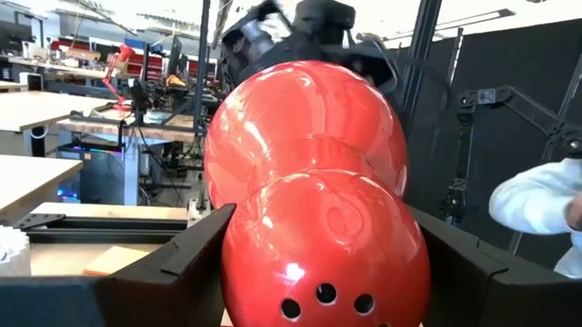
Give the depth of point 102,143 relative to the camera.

About 2.13 meters

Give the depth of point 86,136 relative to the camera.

About 2.18 meters

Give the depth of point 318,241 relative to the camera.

About 0.07 meters

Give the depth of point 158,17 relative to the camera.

About 4.48 meters

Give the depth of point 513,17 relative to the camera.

About 3.05 meters

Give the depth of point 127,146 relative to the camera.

About 1.98 meters

